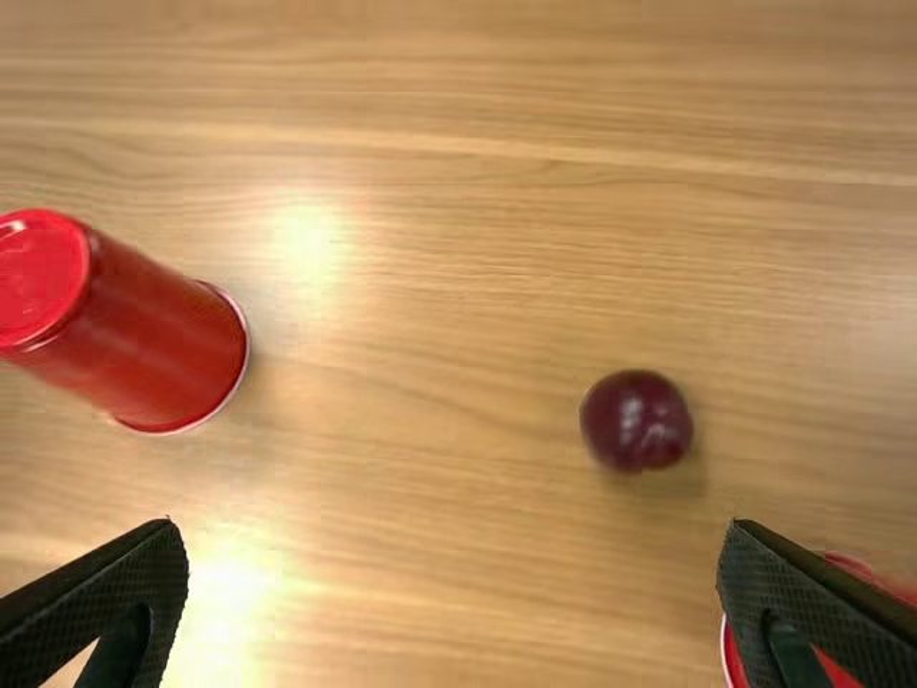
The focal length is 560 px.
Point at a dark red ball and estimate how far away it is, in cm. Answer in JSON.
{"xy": [636, 422], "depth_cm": 25.9}
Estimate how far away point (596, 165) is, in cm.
34.6
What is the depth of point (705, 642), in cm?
26.7
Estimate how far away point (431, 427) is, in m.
0.306
